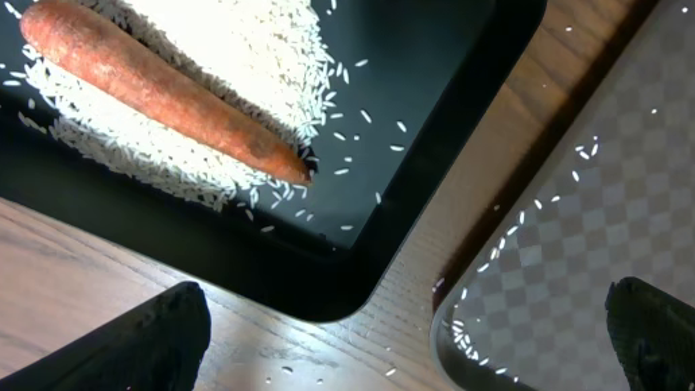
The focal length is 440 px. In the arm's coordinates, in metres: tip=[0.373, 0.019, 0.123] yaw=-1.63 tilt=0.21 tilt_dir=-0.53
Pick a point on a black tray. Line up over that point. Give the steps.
Black tray: pixel (415, 41)
Going straight down, the gripper lands at: (377, 148)
Offset right in the picture ≈ 0.018 m
Offset up in the picture ≈ 0.052 m
Picture right, in the arm's axes = (cos(yaw), sin(yaw)) = (cos(-1.63), sin(-1.63)) = (-0.059, -0.998)
Picture up, in the arm's axes = (-sin(yaw), cos(yaw)) = (0.998, -0.059)
Move = offset right * picture right + offset up * picture up = 0.018 * (-0.059, -0.998) + 0.052 * (0.998, -0.059) = (0.051, -0.021) m
Goal = tip + move = (0.373, 0.019) + (0.051, -0.021) = (0.424, -0.002) m
Length of the move = sqrt(0.051^2 + (-0.021)^2) = 0.055 m
Already lined up (within 0.02 m)? 0.055 >= 0.02, so no
